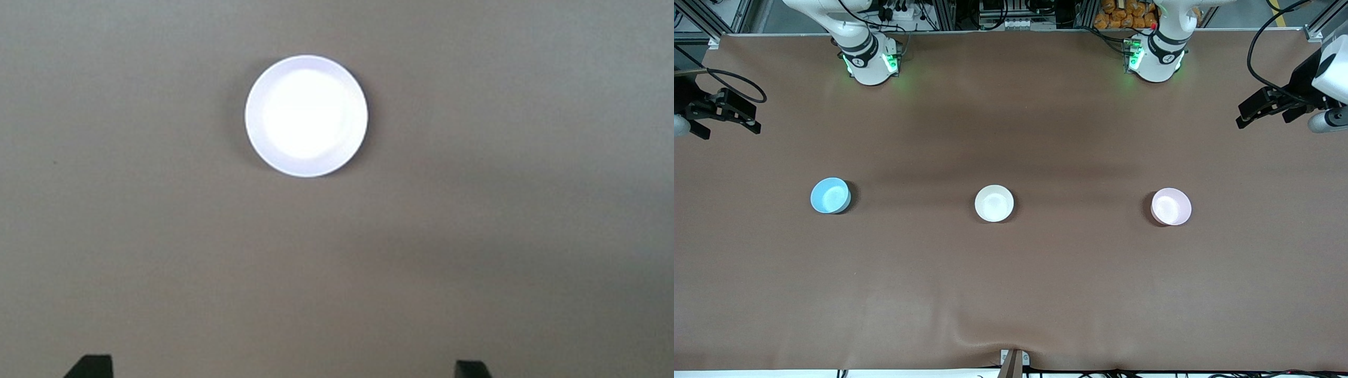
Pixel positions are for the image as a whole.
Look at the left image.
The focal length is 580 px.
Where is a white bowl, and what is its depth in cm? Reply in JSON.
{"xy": [306, 115], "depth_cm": 60.8}
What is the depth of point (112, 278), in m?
0.64
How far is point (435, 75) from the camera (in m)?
0.60
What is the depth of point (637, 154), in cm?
61.9
